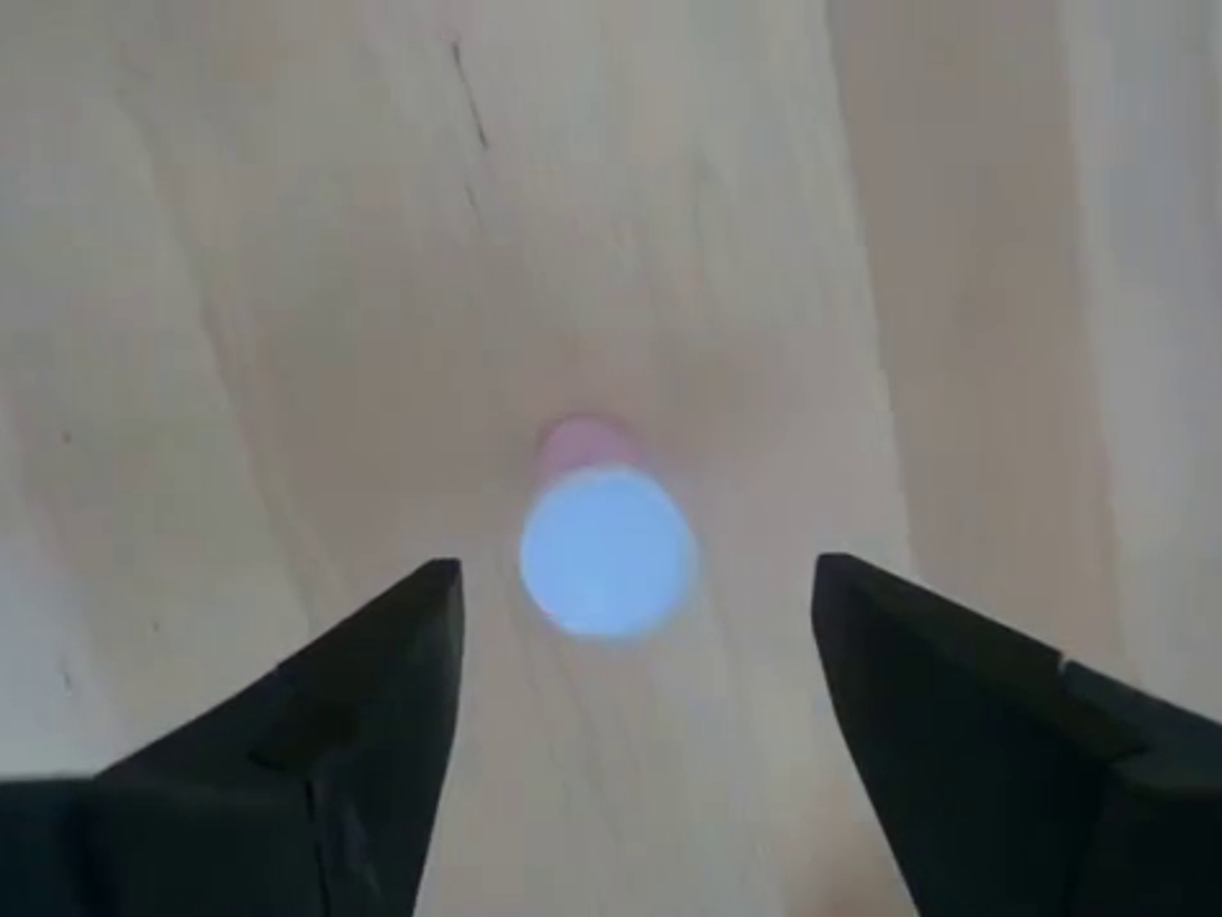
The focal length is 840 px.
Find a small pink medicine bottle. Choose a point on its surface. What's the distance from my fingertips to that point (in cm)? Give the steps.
Where the fingertips would meet: pixel (644, 600), depth ≈ 10.9 cm
Small pink medicine bottle: pixel (607, 548), depth ≈ 12.7 cm
Ahead = object depth − fingertip depth = 12.7 − 10.9 = 1.8 cm
Right of the fingertips ≈ -0.4 cm
Down from the fingertips ≈ -0.5 cm
Distance = √(ahead² + right² + down²) = √(1.8² + (-0.4)² + (-0.5)²) = 1.9 cm
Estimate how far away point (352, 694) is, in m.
0.069
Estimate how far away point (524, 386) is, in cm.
18.4
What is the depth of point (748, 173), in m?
0.176
